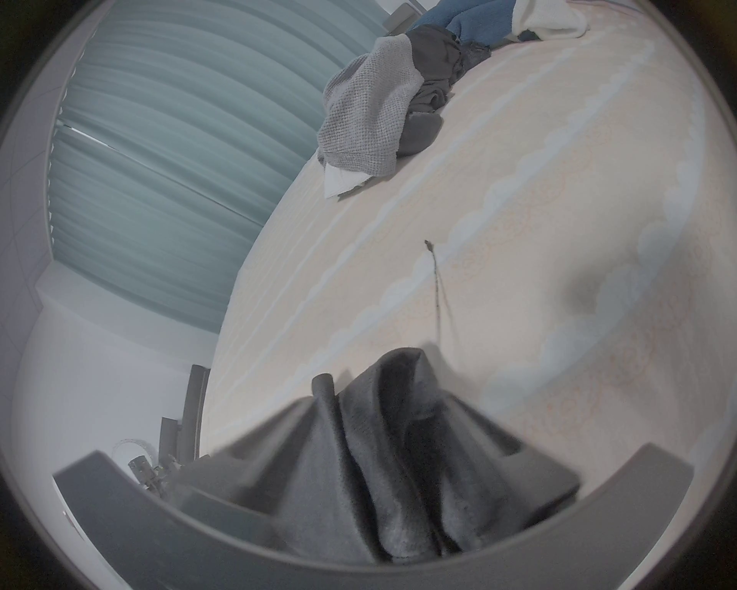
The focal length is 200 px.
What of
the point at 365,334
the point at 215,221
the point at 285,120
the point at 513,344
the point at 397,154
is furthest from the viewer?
the point at 215,221

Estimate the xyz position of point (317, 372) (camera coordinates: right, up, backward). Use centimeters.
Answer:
(-4.2, -6.2, -15.3)

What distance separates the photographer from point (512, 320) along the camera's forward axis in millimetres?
71

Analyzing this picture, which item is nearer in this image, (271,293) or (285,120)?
(271,293)

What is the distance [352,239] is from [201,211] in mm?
1663

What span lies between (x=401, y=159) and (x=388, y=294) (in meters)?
0.154

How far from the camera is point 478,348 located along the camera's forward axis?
3.07 inches

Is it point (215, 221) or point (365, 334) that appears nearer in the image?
point (365, 334)

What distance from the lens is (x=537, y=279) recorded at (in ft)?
0.222

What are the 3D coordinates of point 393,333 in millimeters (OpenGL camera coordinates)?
(14, -22, -114)

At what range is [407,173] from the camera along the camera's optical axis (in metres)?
0.165

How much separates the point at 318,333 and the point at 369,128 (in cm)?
19.0

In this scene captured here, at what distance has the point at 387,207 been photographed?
16.5cm

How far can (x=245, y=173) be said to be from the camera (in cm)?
107.2

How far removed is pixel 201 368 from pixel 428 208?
2.601m

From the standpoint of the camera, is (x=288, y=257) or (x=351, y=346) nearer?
(x=351, y=346)

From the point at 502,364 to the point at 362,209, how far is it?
0.607 feet

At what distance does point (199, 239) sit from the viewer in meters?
1.292

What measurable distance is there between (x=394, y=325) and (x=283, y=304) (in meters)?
0.199

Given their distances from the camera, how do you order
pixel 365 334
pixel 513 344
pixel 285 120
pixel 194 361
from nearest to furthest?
pixel 513 344, pixel 365 334, pixel 285 120, pixel 194 361

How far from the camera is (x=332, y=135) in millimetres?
160

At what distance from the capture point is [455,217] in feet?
0.363

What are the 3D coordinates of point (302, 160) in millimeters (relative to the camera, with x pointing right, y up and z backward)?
(-435, 893, -1124)
